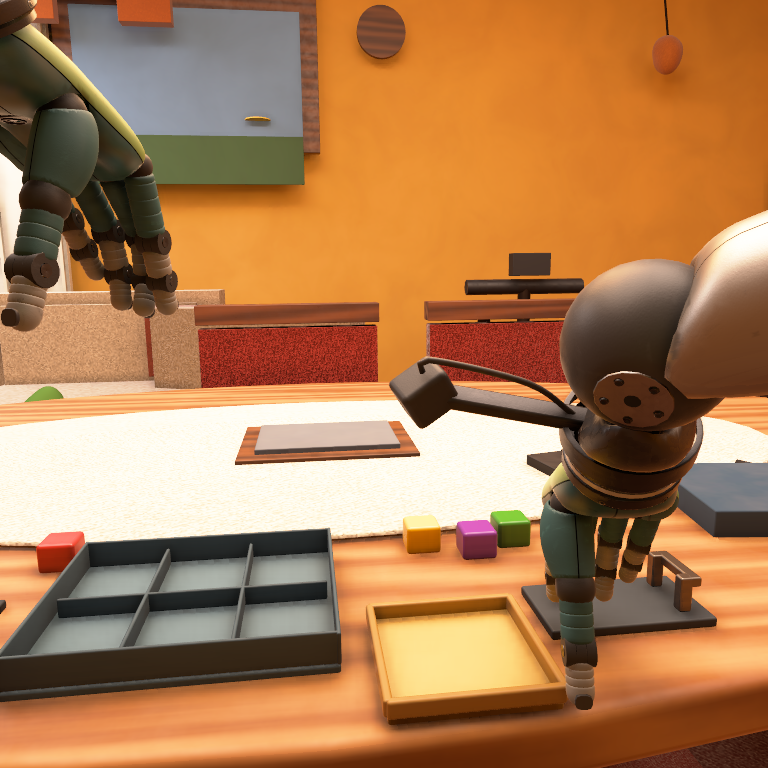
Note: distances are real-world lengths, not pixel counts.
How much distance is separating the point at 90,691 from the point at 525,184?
332.8 centimetres

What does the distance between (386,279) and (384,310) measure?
0.163 metres

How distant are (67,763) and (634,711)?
0.337m

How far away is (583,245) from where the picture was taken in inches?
135.55

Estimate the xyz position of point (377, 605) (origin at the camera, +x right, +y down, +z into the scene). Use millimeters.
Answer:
(-5, 169, 483)

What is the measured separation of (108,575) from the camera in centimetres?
56.0

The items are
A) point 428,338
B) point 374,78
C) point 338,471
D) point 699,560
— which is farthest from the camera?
point 374,78

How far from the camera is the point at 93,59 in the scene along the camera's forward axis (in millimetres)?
2863

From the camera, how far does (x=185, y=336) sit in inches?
97.46

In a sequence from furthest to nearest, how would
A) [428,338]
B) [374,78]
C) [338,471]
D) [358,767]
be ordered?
[374,78], [428,338], [338,471], [358,767]

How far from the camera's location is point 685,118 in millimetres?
3393

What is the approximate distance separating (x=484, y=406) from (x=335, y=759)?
22.5 centimetres

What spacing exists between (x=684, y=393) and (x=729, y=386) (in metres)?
0.016

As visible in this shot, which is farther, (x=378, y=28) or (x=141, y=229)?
(x=378, y=28)

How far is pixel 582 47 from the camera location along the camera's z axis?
10.710ft

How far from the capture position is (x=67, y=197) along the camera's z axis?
0.307 meters

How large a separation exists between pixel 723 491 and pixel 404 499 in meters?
0.349

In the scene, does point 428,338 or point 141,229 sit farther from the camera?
point 428,338

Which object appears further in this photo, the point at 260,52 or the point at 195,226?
the point at 195,226

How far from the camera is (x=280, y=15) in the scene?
2.926m

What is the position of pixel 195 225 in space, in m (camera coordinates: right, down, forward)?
(-0.946, -0.795, 3.180)

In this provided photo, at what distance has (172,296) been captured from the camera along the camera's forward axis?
407mm

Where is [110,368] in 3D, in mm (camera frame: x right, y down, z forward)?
(-1168, -66, 2707)
